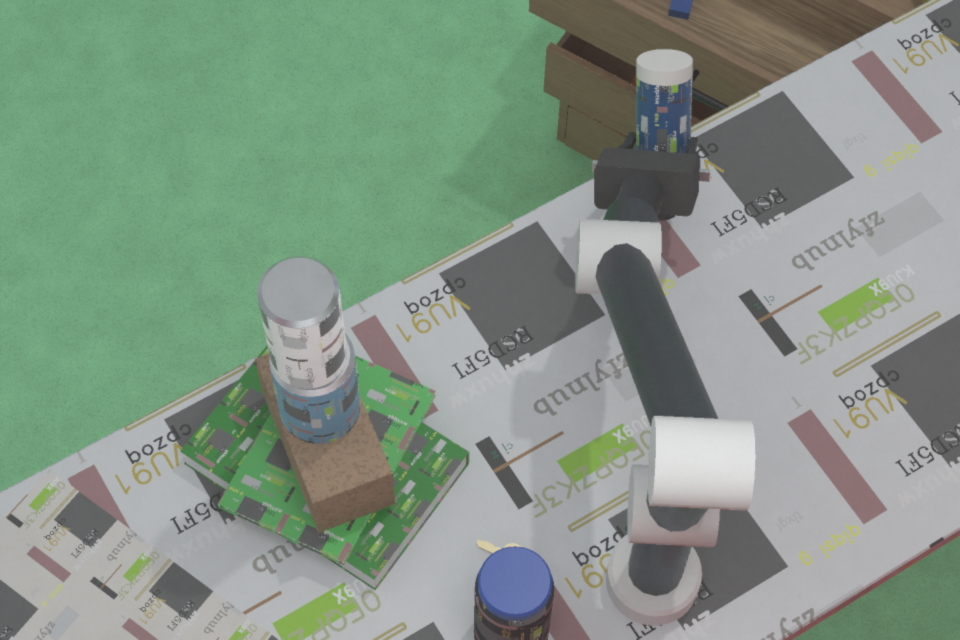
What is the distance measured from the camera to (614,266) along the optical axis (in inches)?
62.85

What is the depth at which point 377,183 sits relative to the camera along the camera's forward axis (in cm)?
291.7

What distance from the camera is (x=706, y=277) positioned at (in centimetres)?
189.2

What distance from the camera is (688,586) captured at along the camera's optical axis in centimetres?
170.2

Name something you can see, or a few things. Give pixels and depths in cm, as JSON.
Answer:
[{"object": "jar", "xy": [513, 596], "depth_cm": 157.6}]

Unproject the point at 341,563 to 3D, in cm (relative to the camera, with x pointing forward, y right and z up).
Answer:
(171.3, -12.8, -22.6)

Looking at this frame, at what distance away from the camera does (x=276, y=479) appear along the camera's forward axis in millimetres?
1740

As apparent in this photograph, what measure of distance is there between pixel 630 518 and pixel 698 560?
0.182m

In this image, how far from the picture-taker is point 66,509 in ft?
5.801

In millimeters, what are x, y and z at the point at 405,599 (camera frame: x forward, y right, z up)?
(1730, -70, -262)

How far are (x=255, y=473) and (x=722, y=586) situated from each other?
1.486ft

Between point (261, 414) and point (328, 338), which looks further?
point (261, 414)

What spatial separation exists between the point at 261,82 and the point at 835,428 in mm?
1466

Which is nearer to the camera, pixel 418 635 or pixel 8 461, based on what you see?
pixel 418 635

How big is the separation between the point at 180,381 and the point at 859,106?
119.2 cm

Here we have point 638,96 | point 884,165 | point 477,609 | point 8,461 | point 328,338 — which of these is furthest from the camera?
point 8,461

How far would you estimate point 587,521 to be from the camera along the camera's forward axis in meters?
1.768

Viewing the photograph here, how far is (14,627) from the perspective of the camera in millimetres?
1714
